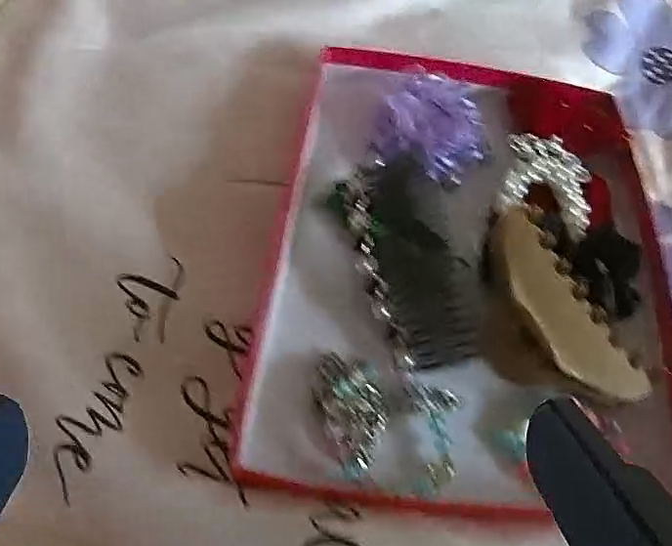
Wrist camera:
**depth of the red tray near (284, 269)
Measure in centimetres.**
30.6 centimetres.

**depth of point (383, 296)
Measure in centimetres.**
28.8 centimetres.

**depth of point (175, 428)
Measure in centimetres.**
25.9 centimetres.

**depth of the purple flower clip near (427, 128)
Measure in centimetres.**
34.5 centimetres.

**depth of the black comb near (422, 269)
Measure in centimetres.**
29.1 centimetres.

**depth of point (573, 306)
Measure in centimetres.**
27.1 centimetres.

